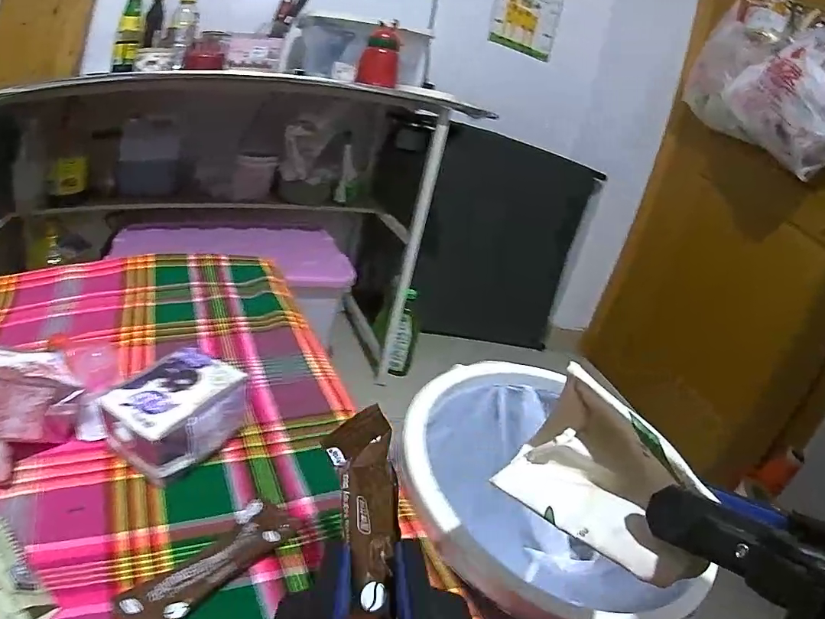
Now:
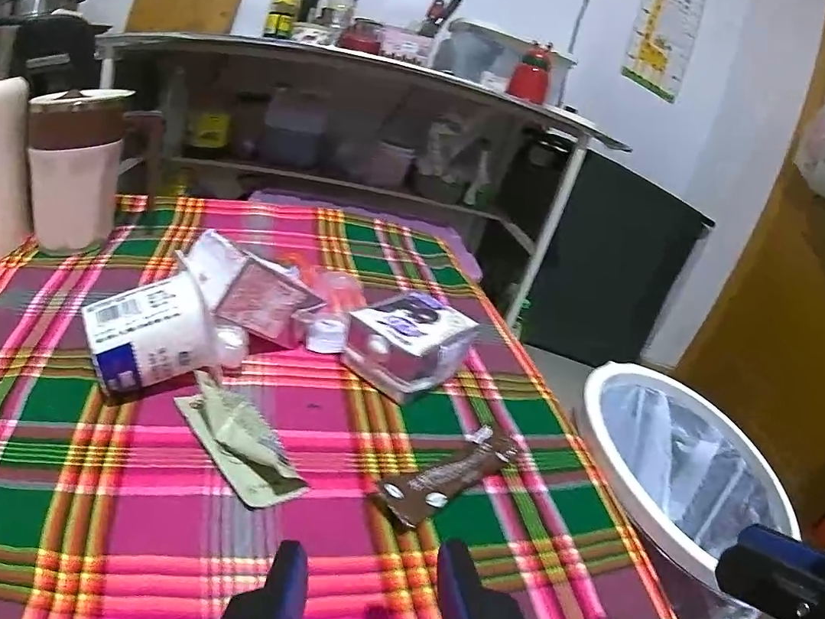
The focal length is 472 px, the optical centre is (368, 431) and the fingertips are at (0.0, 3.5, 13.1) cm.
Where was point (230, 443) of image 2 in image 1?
out of view
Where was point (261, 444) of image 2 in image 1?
[8, 572]
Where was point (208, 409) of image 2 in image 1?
out of view
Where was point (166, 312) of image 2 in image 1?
out of view
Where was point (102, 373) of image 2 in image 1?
out of view
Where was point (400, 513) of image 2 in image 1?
out of view
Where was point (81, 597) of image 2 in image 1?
out of view
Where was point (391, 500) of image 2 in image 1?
[127, 616]
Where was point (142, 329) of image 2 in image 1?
out of view
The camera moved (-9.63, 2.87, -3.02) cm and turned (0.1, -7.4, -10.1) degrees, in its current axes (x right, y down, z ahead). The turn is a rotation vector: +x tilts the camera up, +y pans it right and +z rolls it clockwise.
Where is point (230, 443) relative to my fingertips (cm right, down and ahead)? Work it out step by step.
Match in image 1: out of view, so can't triangulate
Depth by eye ≈ 20.8 cm
Right of the camera ≈ -6.3 cm
Down from the camera ≈ 0.6 cm
From the fingertips = (right, down, depth) - fingertips = (-6.3, 0.6, 20.8) - (0.0, 3.5, 13.1) = (-6.3, -2.9, 7.7) cm
Between the fingers? no
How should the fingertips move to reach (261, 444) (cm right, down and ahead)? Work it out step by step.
Match in image 1: (8, 572)
Lens distortion: too large to triangulate
Depth by eye ≈ 20.5 cm
Right of the camera ≈ -4.8 cm
Down from the camera ≈ 0.6 cm
From the fingertips = (right, down, depth) - fingertips = (-4.8, 0.6, 20.5) - (0.0, 3.5, 13.1) = (-4.8, -2.9, 7.4) cm
Between the fingers? no
